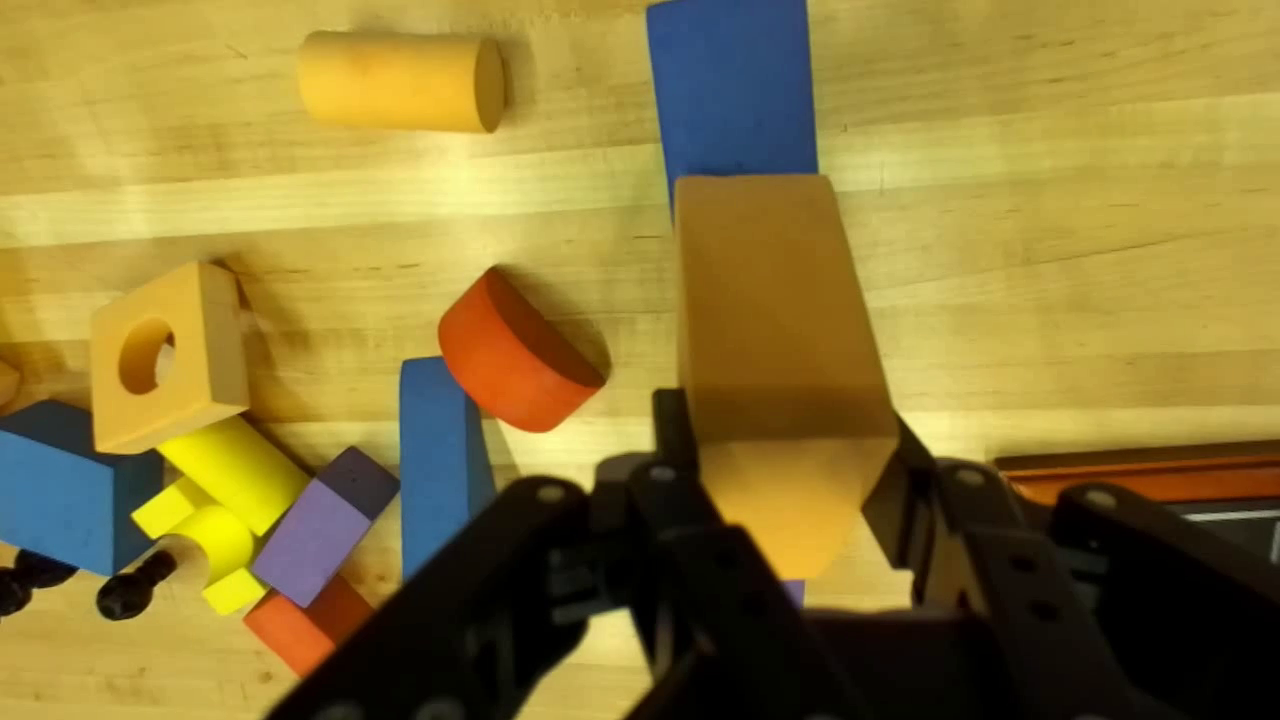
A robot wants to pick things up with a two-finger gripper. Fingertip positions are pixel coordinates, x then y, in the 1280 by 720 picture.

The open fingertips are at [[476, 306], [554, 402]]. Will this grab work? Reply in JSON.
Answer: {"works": false, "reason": "too_narrow"}

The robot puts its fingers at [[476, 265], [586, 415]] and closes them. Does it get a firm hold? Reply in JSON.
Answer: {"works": true}

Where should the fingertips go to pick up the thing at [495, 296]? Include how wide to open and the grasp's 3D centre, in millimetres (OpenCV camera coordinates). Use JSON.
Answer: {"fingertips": [[452, 288], [584, 417]], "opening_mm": 88, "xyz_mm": [-59, -3, 354]}

